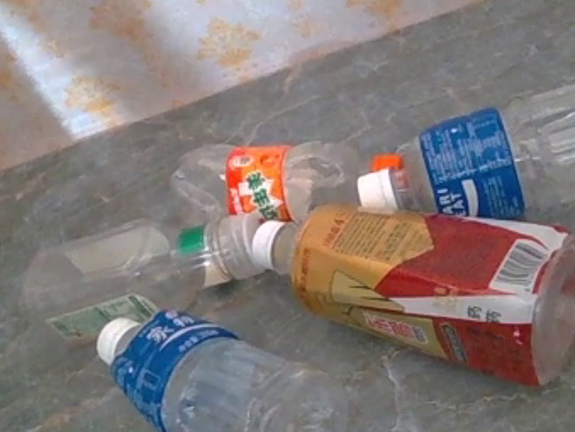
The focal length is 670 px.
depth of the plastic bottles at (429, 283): 30.6 cm
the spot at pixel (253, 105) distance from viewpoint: 58.3 cm
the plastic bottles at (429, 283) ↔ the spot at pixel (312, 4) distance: 33.9 cm
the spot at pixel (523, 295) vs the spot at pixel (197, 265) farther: The spot at pixel (197, 265)
